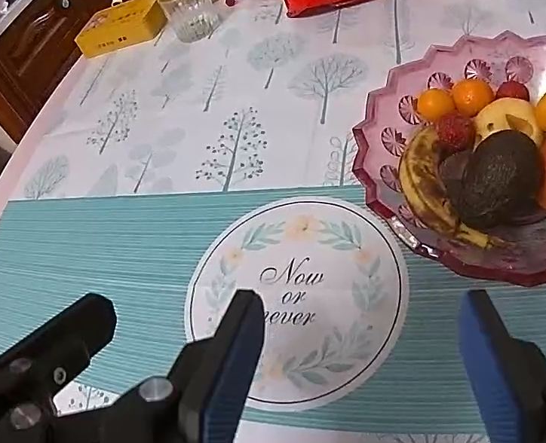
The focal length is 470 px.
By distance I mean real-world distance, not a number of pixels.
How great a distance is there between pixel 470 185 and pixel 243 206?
0.775ft

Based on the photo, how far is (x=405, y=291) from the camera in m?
0.36

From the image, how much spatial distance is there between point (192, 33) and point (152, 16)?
0.396ft

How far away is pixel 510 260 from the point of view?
299mm

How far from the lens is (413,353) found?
1.087 feet

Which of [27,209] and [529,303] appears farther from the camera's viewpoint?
[27,209]

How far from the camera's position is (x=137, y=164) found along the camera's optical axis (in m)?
0.57

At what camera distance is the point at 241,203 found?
0.48m

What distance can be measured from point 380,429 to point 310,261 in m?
0.16

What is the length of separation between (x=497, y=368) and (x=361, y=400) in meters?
0.27

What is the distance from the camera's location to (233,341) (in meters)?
0.10

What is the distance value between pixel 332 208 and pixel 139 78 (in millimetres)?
439

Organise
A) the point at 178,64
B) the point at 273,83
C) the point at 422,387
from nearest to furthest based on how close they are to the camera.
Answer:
the point at 422,387 < the point at 273,83 < the point at 178,64

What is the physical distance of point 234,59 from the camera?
2.090ft

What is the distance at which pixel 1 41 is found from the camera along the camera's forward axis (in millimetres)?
1339

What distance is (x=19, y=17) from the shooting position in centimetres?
139.6

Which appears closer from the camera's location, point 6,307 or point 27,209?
point 6,307

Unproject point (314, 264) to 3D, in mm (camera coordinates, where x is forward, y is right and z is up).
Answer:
(407, 36, -38)

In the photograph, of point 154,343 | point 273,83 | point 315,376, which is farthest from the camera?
point 273,83

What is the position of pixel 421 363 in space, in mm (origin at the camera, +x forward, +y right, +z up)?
(325, 108, -110)

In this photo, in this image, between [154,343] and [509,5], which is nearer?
[154,343]

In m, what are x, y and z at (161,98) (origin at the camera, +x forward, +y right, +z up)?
(0.642, -0.166, 0.174)

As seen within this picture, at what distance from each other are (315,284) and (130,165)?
313mm
